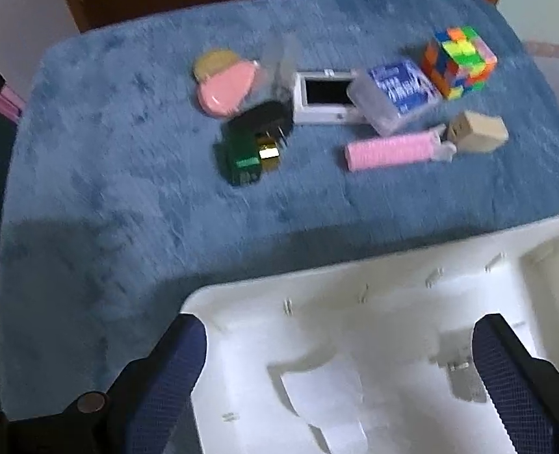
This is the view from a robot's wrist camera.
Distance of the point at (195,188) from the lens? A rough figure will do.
I'd say 358 millimeters.
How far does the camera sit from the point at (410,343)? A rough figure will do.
The depth is 296 millimeters.
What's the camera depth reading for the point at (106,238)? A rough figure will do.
Estimated at 343 millimeters.
